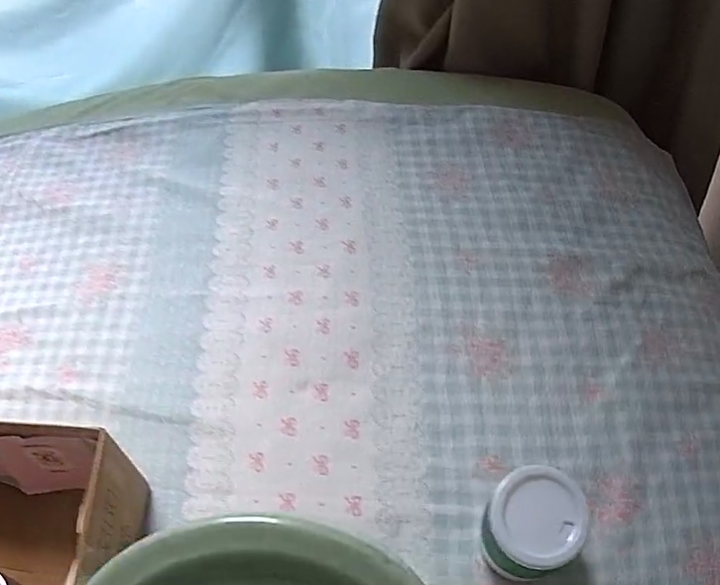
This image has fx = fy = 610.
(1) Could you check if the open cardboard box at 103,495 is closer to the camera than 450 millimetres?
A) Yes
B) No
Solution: A)
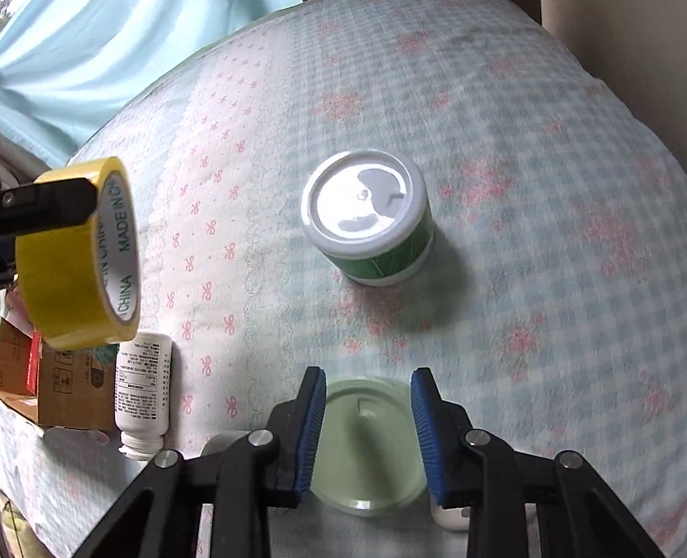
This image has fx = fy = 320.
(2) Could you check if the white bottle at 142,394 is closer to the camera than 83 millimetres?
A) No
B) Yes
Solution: A)
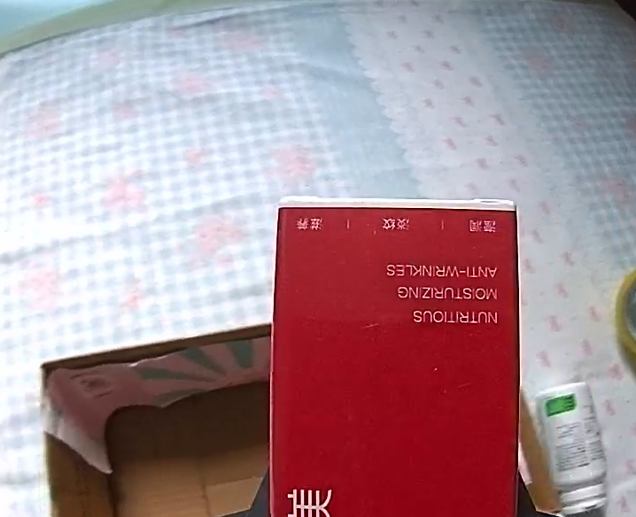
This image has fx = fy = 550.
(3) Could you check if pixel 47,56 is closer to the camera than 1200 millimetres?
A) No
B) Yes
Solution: B)
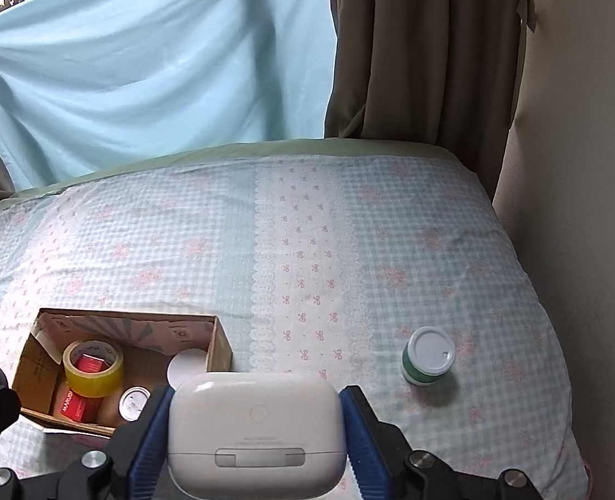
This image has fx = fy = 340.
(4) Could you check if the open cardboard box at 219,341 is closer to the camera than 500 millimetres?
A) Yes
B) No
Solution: A)
